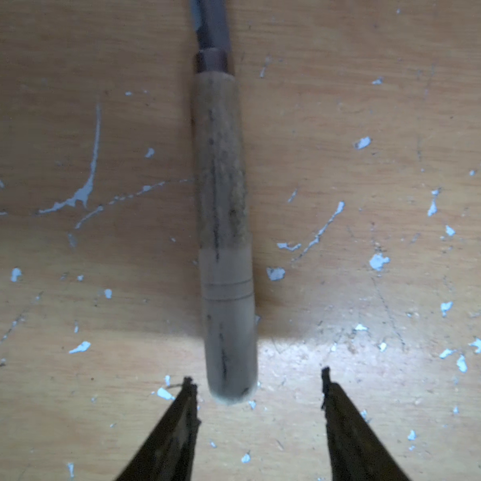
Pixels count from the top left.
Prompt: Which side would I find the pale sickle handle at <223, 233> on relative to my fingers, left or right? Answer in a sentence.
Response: Horizontally, the pale sickle handle at <223, 233> is offset from the gripper to the left.

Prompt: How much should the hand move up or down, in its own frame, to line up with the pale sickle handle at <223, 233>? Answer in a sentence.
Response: The TCP, moving up or down in the gripper's frame to center on the pale sickle handle at <223, 233>, needs to go 4.1 centimeters up.

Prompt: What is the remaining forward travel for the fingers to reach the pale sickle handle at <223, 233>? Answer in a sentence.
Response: For the fingertips to be even with the pale sickle handle at <223, 233>, the arm must advance 4.0 centimeters.

